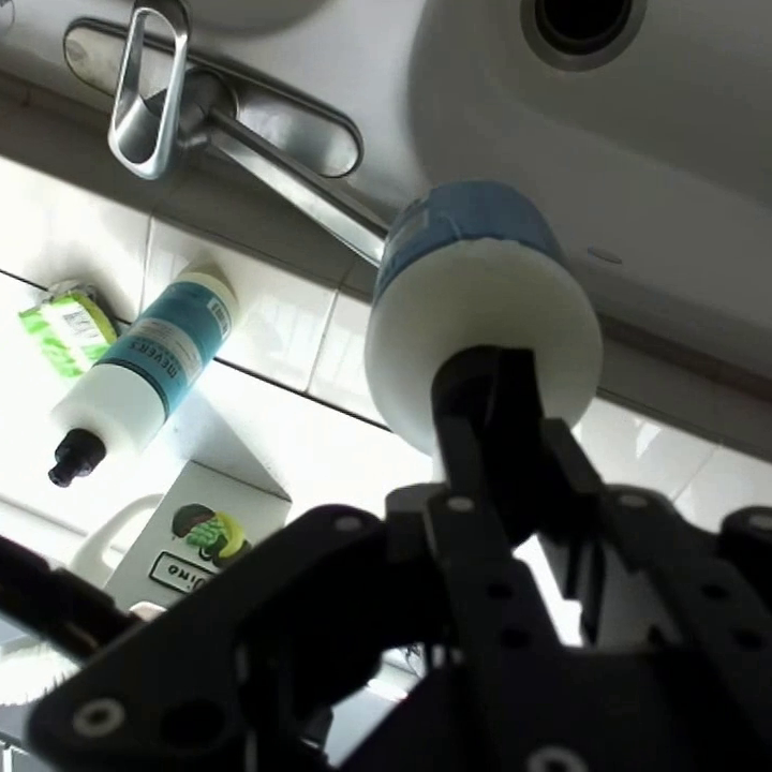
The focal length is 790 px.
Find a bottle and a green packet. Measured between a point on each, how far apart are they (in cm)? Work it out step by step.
Bottle: at (112, 414), depth ≈ 48.6 cm
Green packet: at (69, 328), depth ≈ 65.0 cm
Offset in the image plane ≈ 10.8 cm
Depth offset = 65.0 - 48.6 = 16.4 cm
Straight-line distance = √(offset in the image plane² + depth offset²) = √(10.8² + 16.4²) = 19.6 cm
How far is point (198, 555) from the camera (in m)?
0.669
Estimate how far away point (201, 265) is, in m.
0.612
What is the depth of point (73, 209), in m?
0.613
